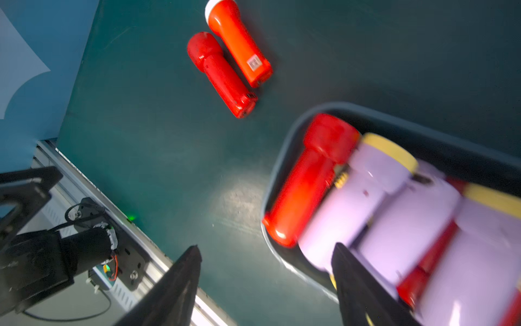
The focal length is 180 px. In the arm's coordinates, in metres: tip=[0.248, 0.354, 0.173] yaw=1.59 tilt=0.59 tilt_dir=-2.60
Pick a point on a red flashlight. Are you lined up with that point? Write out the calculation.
Red flashlight: pixel (205, 51)
Where the gripper would land: (288, 216)
Error right in the picture ≈ -0.119 m
Error up in the picture ≈ 0.187 m
Picture right, in the arm's axes = (cos(yaw), sin(yaw)) = (cos(1.59), sin(1.59)) = (-0.019, 1.000)
Picture up, in the arm's axes = (-sin(yaw), cos(yaw)) = (-1.000, -0.019)
Move = error right × picture right + error up × picture up = -0.119 × (-0.019, 1.000) + 0.187 × (-1.000, -0.019) = (-0.185, -0.123) m
New position = tip + move = (0.248, 0.354) + (-0.185, -0.123) = (0.063, 0.231) m
Distance to move = √((-0.185)² + (-0.123)²) = 0.222 m
Lined up (within 0.02 m)? 0.222 ≥ 0.02, so no
